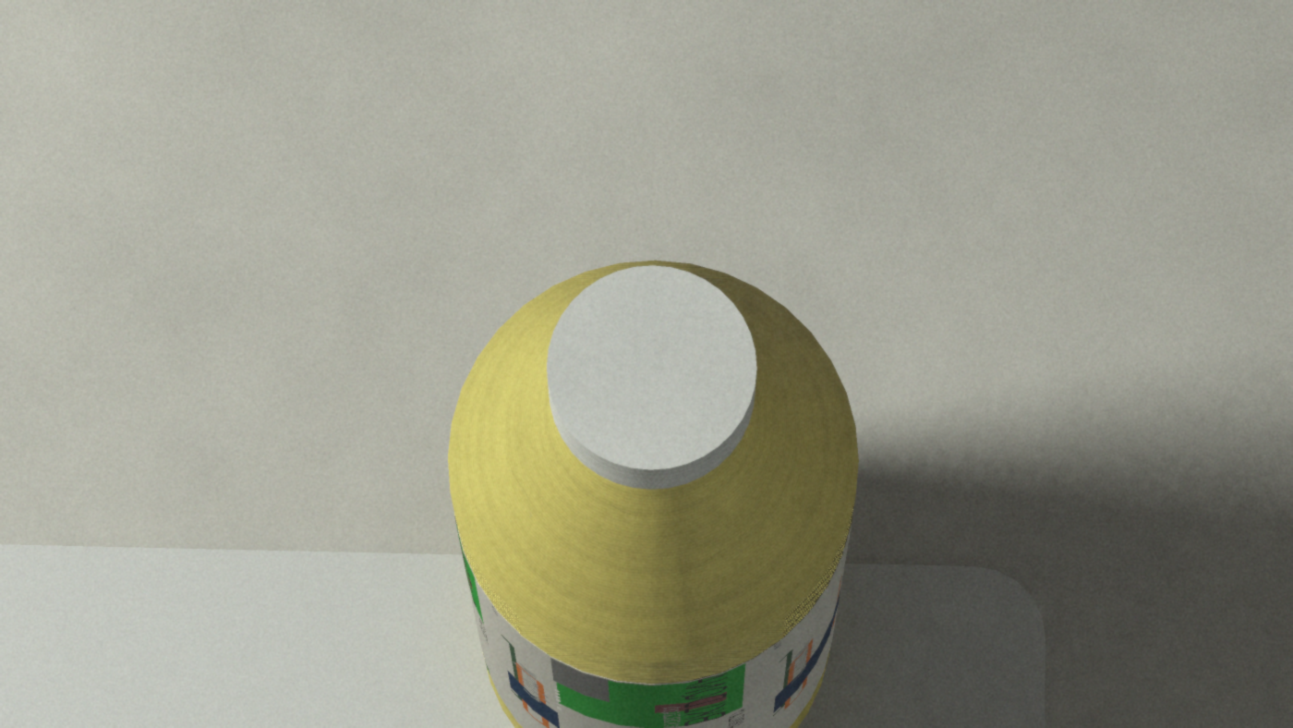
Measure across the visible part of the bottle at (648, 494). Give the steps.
Real span ~ 6.2 cm
Edge pixels: (451, 494), (855, 494)
Apparent span = 855 - 451 = 404 px
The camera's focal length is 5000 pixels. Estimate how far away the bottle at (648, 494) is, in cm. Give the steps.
Depth = focal length * real span / apparent span = 5000 * 6.2 / 404 = 76.7 cm
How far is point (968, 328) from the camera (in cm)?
91.7
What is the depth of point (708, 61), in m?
0.93
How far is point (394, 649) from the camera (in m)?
0.90
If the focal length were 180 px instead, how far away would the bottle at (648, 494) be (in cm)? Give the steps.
Depth = focal length * real span / apparent span = 180 * 6.2 / 404 = 2.8 cm
